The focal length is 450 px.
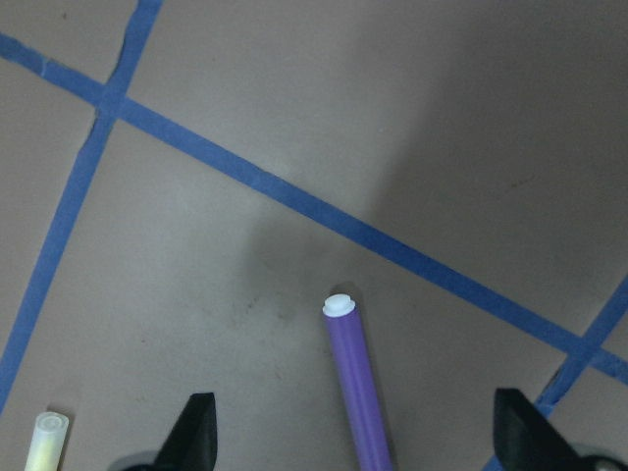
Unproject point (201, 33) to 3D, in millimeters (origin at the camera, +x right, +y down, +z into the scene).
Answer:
(-48, -85, 190)

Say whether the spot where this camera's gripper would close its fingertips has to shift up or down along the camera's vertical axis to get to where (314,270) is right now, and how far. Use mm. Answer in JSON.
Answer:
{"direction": "up", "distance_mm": 42}

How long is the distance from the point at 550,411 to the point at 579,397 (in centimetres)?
1.5

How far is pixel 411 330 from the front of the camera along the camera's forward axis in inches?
8.43

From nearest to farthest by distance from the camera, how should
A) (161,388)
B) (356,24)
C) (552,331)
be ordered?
(356,24)
(552,331)
(161,388)

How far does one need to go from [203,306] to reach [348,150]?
3.96 inches

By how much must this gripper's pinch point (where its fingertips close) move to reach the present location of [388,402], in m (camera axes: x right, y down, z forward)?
(0.023, 0.024, 0.064)

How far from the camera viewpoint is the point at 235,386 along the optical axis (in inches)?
8.95

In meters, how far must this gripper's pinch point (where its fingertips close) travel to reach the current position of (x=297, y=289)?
0.066

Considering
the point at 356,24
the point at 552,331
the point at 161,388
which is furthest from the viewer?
the point at 161,388

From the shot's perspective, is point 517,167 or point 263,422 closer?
point 517,167

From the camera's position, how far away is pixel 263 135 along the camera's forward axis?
0.650 ft

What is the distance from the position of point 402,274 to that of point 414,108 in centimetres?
7.3

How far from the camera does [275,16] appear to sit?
18.7 centimetres

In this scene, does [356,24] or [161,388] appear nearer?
[356,24]

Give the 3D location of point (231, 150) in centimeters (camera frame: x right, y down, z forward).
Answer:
(-3.8, -3.8, 20.1)

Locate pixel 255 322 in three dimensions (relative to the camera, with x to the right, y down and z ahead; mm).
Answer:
(-29, 41, 219)

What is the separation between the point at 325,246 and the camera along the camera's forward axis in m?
0.208

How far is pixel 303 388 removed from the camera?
22.5 centimetres

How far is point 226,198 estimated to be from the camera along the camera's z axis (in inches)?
8.09

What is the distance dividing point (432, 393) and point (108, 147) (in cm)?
19.0

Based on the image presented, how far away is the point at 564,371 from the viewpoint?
0.703 ft

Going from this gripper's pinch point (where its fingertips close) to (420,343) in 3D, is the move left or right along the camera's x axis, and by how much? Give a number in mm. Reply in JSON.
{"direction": "right", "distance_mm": 37}

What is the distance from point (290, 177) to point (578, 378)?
16.5cm

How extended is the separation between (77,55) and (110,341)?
0.134 meters

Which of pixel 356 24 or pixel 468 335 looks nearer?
pixel 356 24

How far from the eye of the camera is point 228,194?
0.673ft
